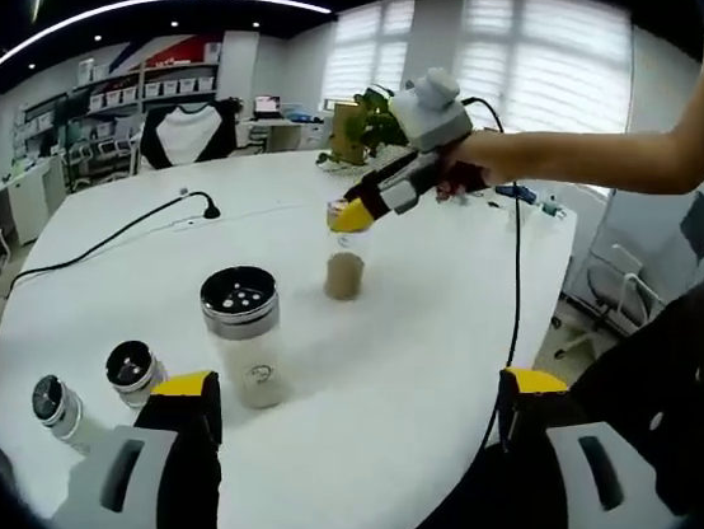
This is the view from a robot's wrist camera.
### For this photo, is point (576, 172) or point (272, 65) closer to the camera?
Of point (576, 172) and point (272, 65), nearest the camera position is point (576, 172).

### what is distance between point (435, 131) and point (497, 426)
The distance separating point (435, 131) and point (497, 426) is roughly 30.2 cm.

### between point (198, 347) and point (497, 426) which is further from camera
Of point (198, 347) and point (497, 426), the more remote from the camera is point (198, 347).

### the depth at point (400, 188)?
The distance between the lens and point (400, 188) is 24.6 cm.

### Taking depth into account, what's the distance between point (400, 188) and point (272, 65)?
Point (400, 188) and point (272, 65) sit about 543.6 cm from each other.

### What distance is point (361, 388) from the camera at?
The range from the camera to point (361, 388) is 24.5 cm.

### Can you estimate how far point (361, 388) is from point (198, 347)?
Point (198, 347) and point (361, 388) sit about 18.1 cm from each other.

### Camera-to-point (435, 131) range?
The depth of point (435, 131) is 22.3 cm.

